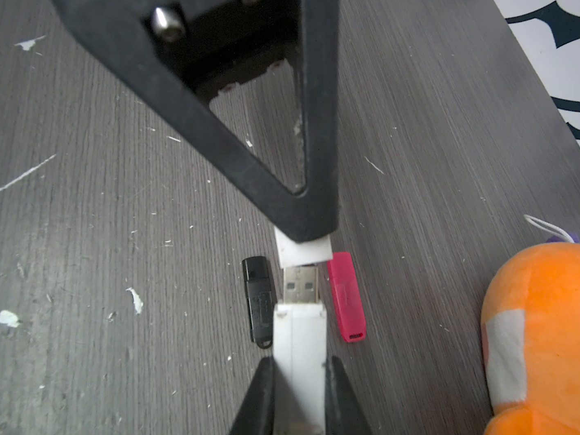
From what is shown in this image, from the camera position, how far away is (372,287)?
0.211m

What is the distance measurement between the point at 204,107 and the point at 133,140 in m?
0.170

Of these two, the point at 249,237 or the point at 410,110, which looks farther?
the point at 410,110

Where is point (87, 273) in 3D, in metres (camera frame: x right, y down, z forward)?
(-0.122, 0.032, 0.173)

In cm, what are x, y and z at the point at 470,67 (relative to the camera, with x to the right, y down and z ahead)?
(25.1, -19.4, 36.6)

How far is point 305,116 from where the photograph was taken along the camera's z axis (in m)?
0.076

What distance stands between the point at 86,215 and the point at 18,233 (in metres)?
0.035

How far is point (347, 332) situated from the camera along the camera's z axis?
0.608 feet

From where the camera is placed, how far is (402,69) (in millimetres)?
322

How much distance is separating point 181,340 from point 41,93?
0.645ft

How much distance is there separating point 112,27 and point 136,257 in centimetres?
14.7

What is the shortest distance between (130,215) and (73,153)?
0.059m

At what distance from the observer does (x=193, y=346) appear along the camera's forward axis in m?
0.170

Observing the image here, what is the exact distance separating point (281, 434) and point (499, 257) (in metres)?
0.259

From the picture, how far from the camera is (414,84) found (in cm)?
31.8

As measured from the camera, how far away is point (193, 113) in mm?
72

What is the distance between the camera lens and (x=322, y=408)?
0.092 meters

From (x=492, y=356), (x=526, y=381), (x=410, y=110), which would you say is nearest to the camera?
(x=526, y=381)

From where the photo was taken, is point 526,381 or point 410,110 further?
point 410,110

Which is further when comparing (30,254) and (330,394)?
(30,254)

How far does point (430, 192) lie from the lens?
0.855 feet

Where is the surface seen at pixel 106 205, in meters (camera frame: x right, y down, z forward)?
(-0.122, -0.007, 0.190)

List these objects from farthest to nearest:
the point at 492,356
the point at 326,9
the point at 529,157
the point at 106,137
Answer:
the point at 529,157 → the point at 106,137 → the point at 492,356 → the point at 326,9
